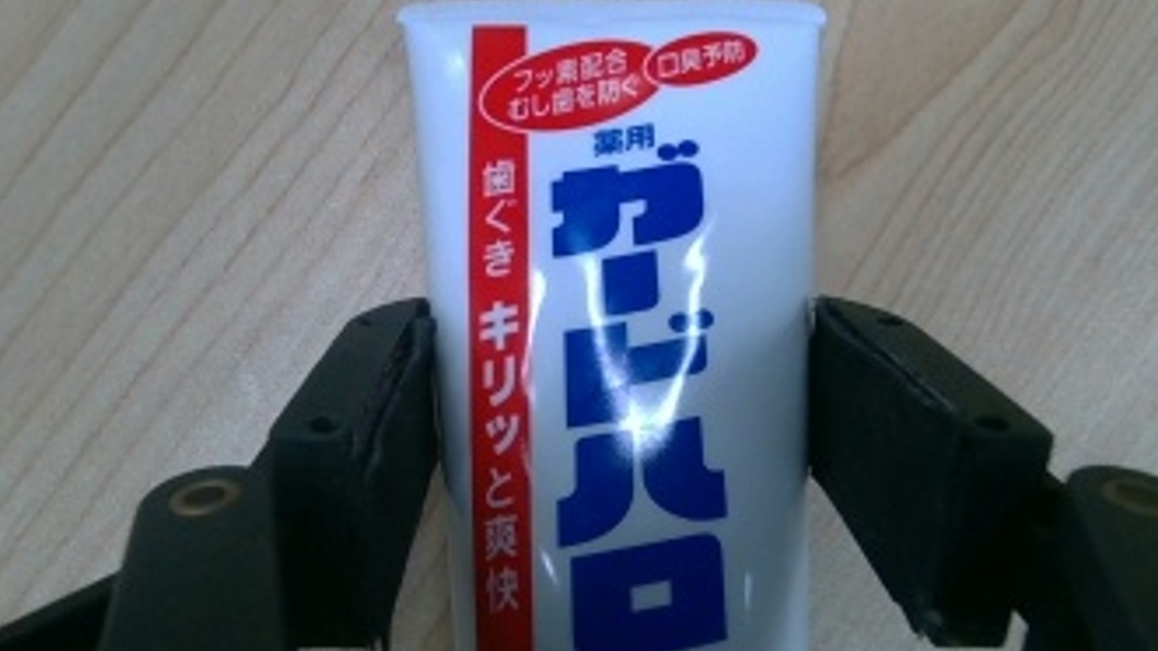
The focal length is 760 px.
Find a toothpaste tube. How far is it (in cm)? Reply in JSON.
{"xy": [617, 113], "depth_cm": 10.0}
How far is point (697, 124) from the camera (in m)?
0.100
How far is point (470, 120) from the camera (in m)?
0.100
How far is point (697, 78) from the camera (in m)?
0.102
